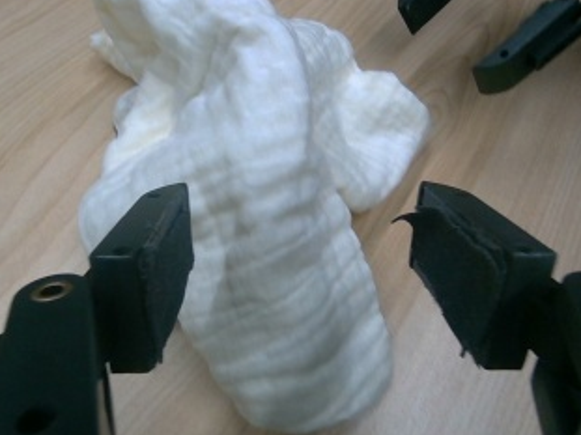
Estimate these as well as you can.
depth from camera for the cloth located at (269, 210)
(in millimeters)
=> 102 mm
what is distance of pixel (43, 86) to the camera
(in millimeters)
=> 199 mm
depth from camera for pixel (357, 28)
(in millimeters)
=> 245 mm
